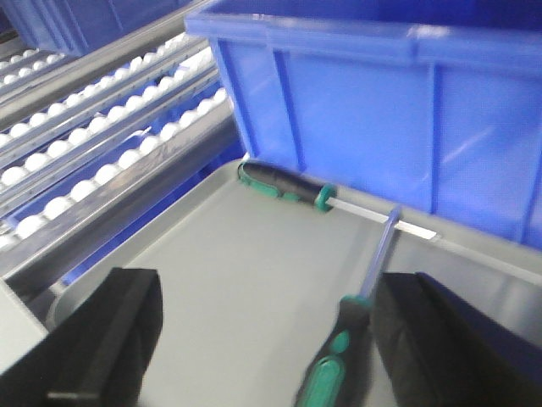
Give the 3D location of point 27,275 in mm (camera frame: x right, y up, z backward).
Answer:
(-227, -81, -396)

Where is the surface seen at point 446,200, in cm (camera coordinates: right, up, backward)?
(13.9, -0.9, -33.5)

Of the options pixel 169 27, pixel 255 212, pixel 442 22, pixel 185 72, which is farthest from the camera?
pixel 169 27

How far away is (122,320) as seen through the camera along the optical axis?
0.084 m

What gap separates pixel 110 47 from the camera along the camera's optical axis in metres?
0.905

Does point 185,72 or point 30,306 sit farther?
point 185,72

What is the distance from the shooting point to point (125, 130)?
67.6 centimetres

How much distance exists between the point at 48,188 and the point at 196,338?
15.31 inches

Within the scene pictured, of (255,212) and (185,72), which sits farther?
(185,72)

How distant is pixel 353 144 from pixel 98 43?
0.788 m

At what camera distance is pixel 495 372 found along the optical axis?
72 millimetres

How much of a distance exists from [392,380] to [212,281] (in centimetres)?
27.5

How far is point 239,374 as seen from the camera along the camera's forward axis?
0.292m

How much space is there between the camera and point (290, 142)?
421 millimetres

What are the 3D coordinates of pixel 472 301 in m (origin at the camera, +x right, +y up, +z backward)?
(0.139, -0.078, -0.292)

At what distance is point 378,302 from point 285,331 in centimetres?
21.3

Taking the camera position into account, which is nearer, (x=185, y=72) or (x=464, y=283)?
(x=464, y=283)

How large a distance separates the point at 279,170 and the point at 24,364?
35.6cm

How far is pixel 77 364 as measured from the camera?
72 mm

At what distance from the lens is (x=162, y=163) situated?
1.609 ft

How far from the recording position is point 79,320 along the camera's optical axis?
0.275 feet

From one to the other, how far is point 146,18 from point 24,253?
0.777 metres

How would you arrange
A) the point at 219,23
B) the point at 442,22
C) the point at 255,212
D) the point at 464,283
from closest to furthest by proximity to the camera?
the point at 464,283 < the point at 219,23 < the point at 255,212 < the point at 442,22
